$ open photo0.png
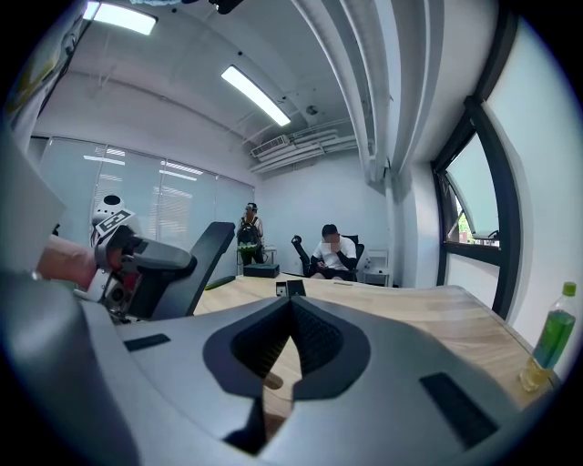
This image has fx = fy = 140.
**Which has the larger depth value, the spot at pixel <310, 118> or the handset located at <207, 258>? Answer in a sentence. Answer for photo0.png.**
Out of the spot at pixel <310, 118> and the handset located at <207, 258>, the one further from the camera is the spot at pixel <310, 118>.

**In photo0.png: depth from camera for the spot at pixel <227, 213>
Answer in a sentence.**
Relative to the camera, the spot at pixel <227, 213> sits at a depth of 3.04 m.

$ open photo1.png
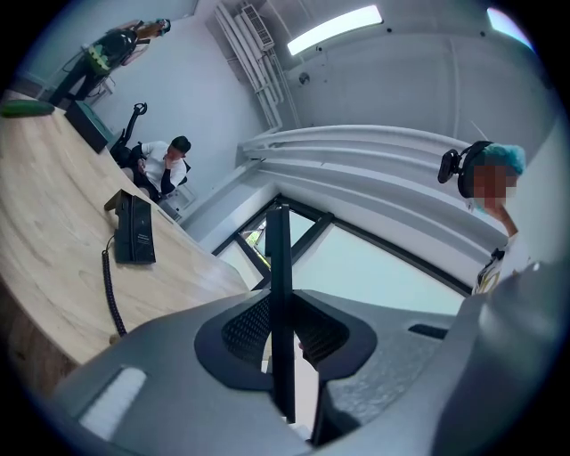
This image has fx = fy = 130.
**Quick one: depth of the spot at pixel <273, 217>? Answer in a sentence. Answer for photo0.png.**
The depth at the spot at pixel <273, 217> is 3.51 m.

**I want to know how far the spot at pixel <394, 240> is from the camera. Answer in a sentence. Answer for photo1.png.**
Looking through the camera, the spot at pixel <394, 240> is about 0.94 m away.

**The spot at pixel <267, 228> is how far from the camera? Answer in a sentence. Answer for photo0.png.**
The depth of the spot at pixel <267, 228> is 3.60 m.

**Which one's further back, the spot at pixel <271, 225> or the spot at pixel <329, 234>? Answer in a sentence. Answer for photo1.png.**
Given the spot at pixel <271, 225> and the spot at pixel <329, 234>, the farther one from the lens is the spot at pixel <329, 234>.

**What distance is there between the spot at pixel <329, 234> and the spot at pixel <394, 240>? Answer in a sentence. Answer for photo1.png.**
In the real scene, the spot at pixel <329, 234> and the spot at pixel <394, 240> are separated by 0.60 m, point to point.

